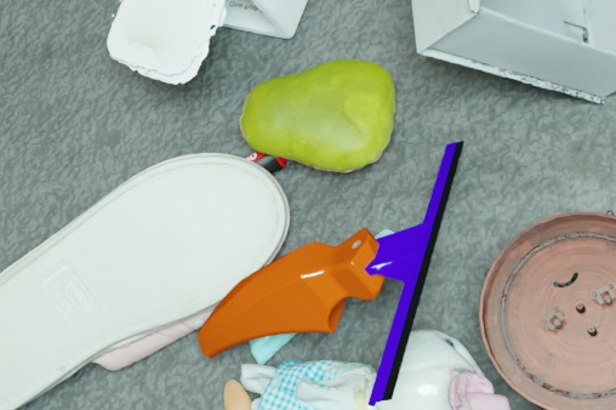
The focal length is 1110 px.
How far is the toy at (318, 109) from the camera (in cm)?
78.2
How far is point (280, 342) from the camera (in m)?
0.749
